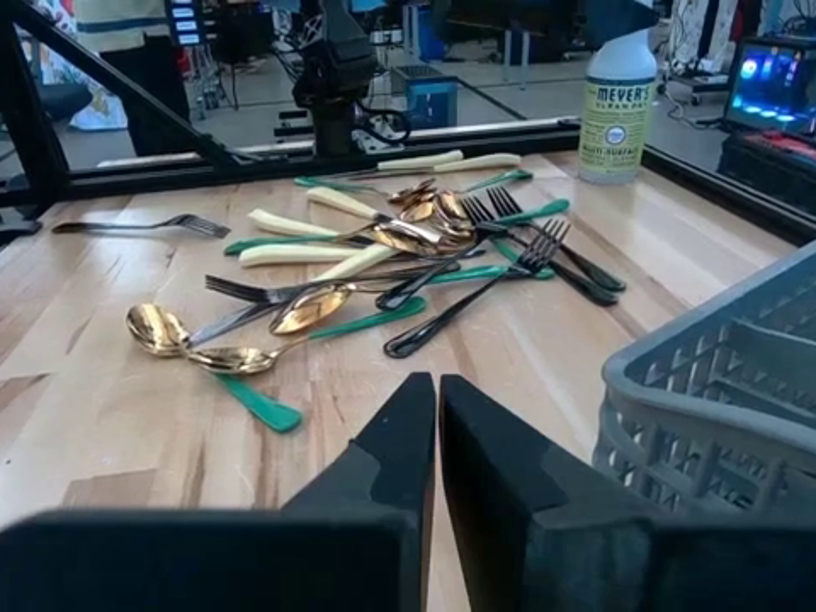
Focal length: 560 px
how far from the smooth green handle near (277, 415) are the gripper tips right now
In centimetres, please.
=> Roughly 22.5 centimetres.
